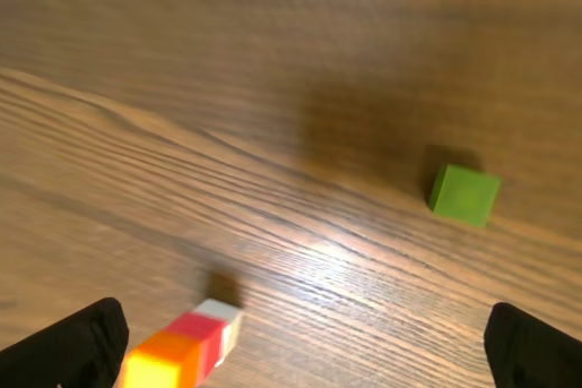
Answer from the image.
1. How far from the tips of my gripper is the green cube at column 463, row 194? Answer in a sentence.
The Euclidean distance from the gripper fingertips to the green cube at column 463, row 194 is 127 mm.
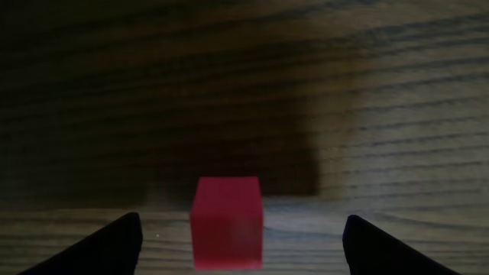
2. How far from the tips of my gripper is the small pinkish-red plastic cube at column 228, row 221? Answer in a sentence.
The Euclidean distance from the gripper fingertips to the small pinkish-red plastic cube at column 228, row 221 is 20 mm.
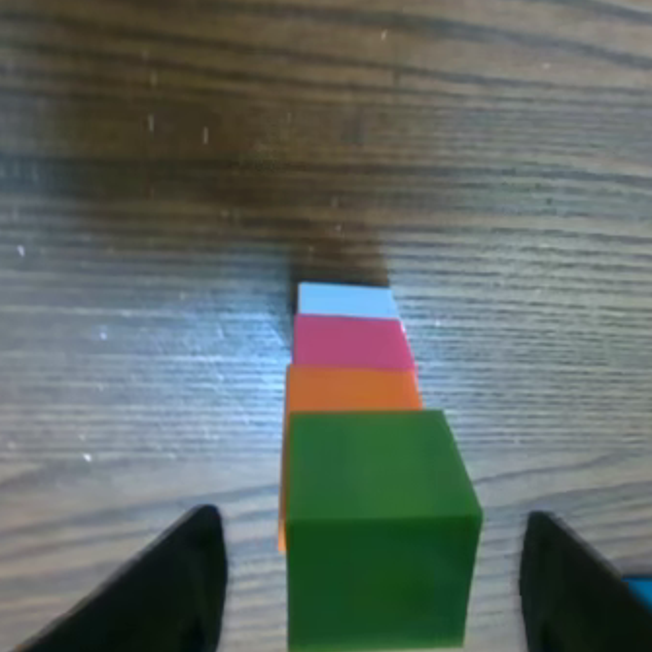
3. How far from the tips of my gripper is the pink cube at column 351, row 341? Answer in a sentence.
The Euclidean distance from the gripper fingertips to the pink cube at column 351, row 341 is 52 mm.
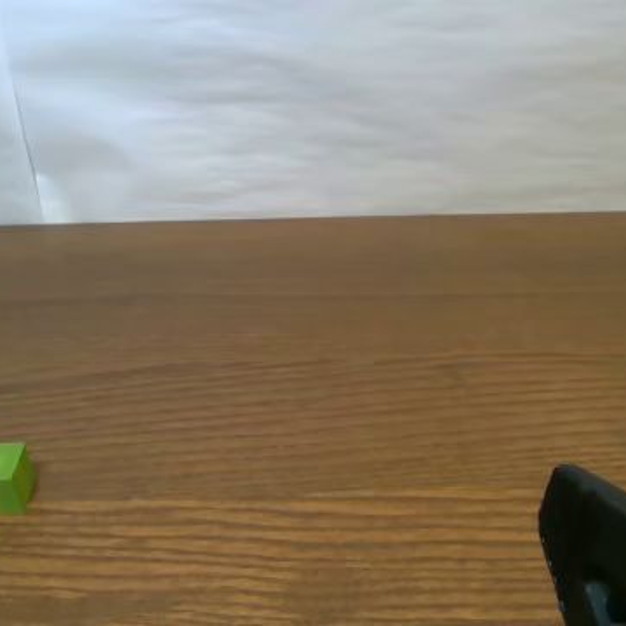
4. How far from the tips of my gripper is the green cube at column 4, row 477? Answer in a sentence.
The Euclidean distance from the gripper fingertips to the green cube at column 4, row 477 is 241 mm.
